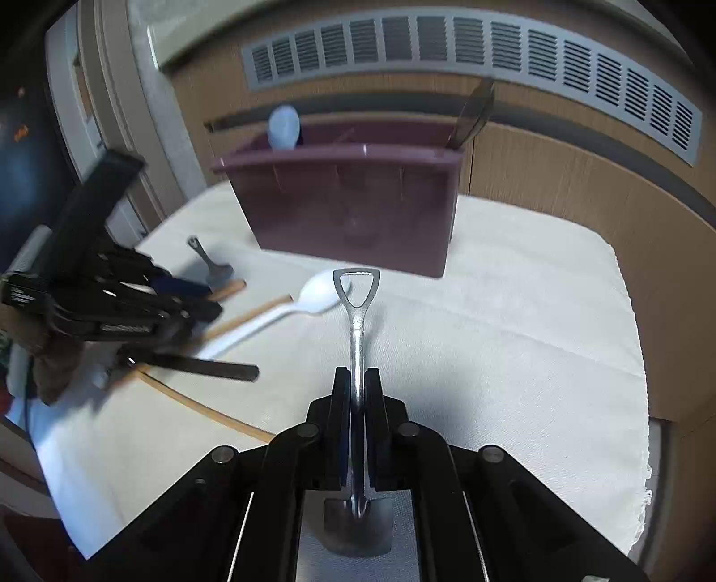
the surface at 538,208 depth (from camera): 26.1 cm.
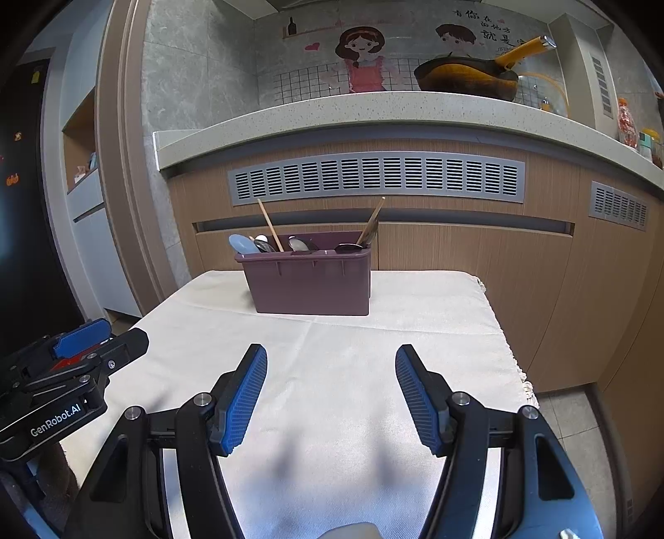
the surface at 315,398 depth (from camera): 24.5 cm.
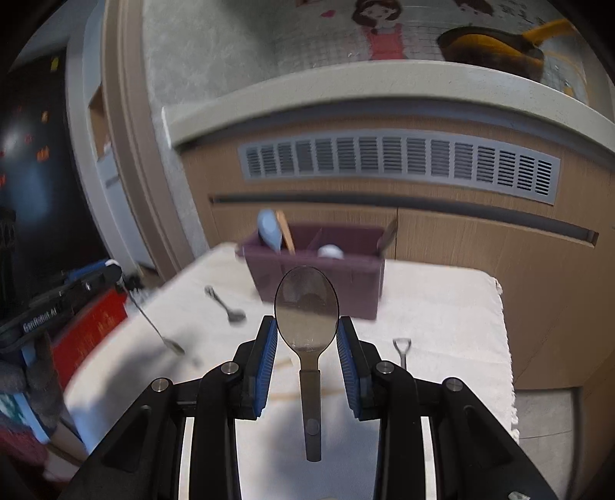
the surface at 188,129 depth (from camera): 42.0 cm.
